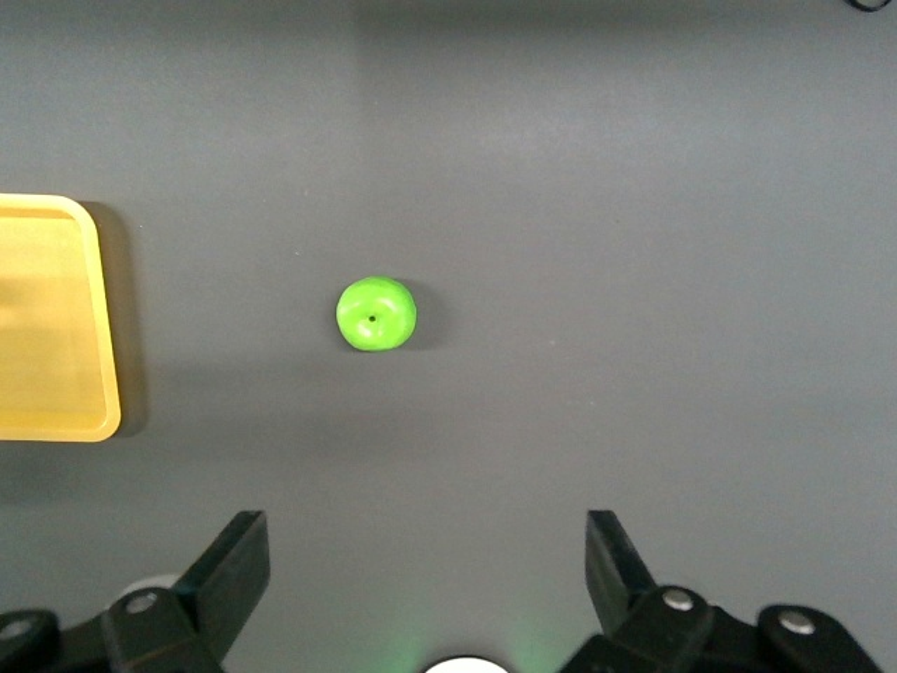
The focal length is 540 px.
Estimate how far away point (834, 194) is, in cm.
56.2
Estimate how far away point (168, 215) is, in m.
0.565
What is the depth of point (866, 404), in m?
0.622
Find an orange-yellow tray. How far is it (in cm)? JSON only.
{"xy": [58, 368], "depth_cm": 60.6}
